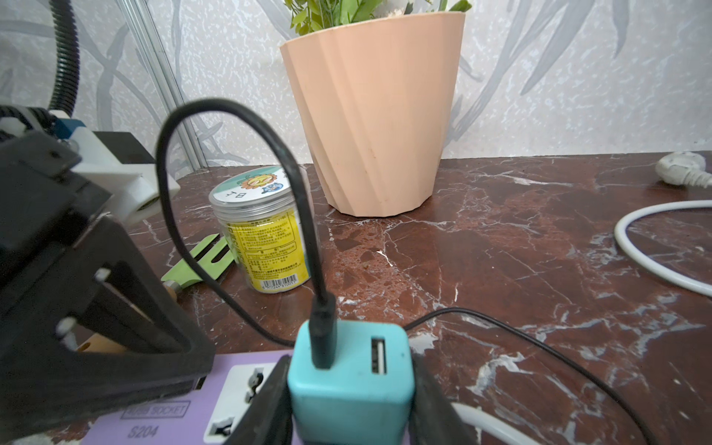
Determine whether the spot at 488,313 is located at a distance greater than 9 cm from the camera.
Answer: Yes.
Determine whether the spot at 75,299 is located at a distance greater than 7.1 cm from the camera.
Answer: Yes.
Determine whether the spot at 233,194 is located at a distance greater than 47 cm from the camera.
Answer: No.
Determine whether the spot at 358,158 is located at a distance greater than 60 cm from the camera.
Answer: No.
